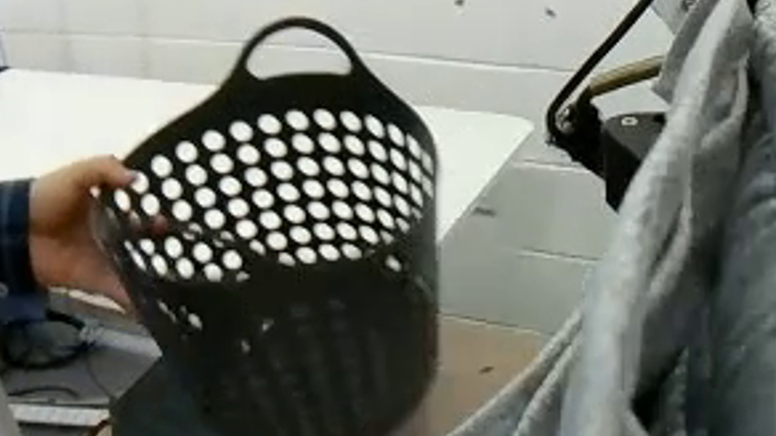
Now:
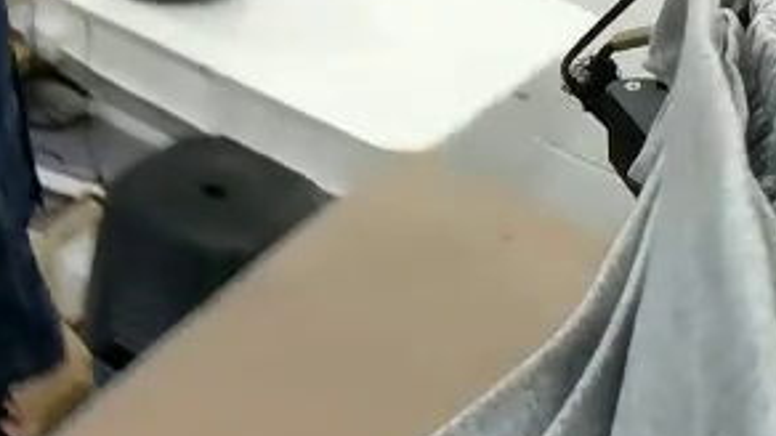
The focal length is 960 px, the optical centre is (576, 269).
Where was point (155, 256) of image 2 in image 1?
out of view
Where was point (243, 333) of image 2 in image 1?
out of view
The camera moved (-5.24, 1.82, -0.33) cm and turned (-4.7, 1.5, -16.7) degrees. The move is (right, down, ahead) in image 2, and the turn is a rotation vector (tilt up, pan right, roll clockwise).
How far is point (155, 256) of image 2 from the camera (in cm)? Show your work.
In image 1: out of view, so can't triangulate
Depth by eye ≈ 111.2 cm
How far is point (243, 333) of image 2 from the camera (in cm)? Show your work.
In image 1: out of view, so can't triangulate
Depth by eye ≈ 62.8 cm
